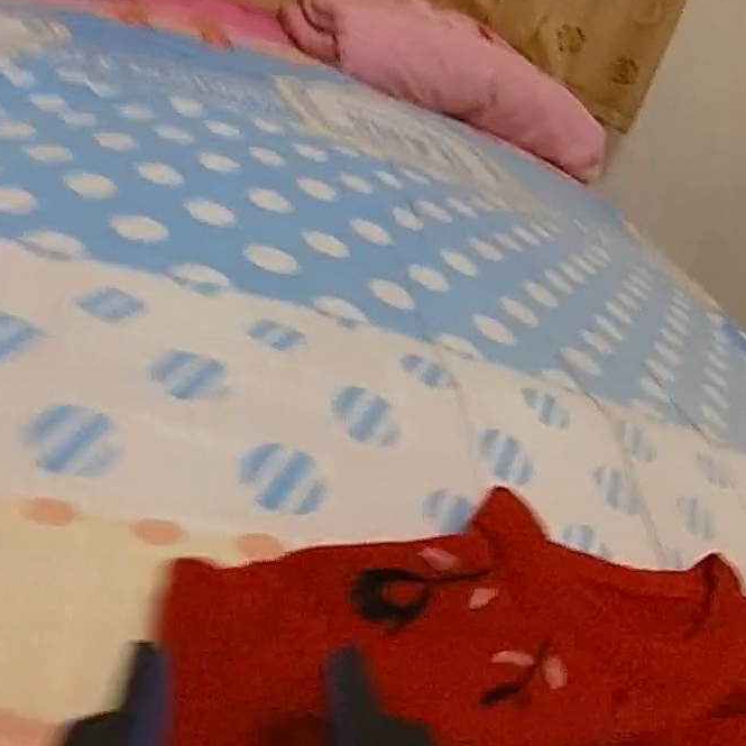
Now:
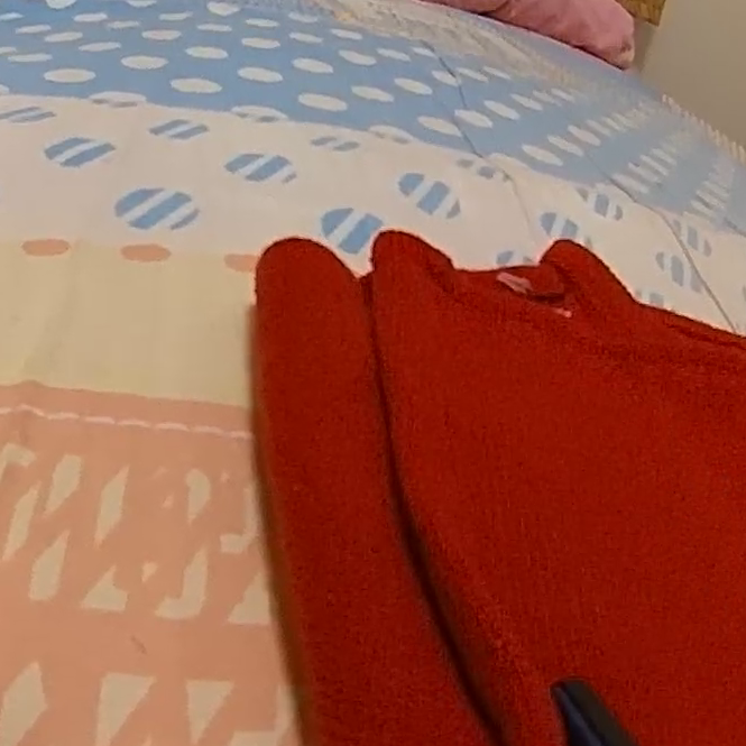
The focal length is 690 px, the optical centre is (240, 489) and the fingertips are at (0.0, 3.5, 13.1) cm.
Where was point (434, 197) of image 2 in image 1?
[370, 420]
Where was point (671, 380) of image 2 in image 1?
[583, 670]
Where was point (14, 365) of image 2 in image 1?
out of view
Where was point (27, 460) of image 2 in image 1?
out of view
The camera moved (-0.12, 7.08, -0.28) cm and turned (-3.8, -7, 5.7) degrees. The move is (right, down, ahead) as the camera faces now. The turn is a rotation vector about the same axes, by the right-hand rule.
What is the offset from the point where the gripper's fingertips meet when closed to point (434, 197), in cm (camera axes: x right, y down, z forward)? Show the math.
In image 1: (370, 420)
Lens distortion: too large to triangulate
Estimated depth: about 26.6 cm
Right of the camera: about 8.2 cm
Down from the camera: about -12.4 cm
From the fingertips = (right, down, depth) - fingertips = (8.2, -12.4, 26.6) - (0.0, 3.5, 13.1) = (8.2, -15.9, 13.5) cm
Between the fingers? no
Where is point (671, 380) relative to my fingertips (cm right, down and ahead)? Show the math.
In image 1: (583, 670)
Lens distortion: too large to triangulate
Estimated depth: about 19.7 cm
Right of the camera: about 14.5 cm
Down from the camera: about -3.7 cm
From the fingertips = (right, down, depth) - fingertips = (14.5, -3.7, 19.7) - (0.0, 3.5, 13.1) = (14.5, -7.2, 6.6) cm
Between the fingers? no
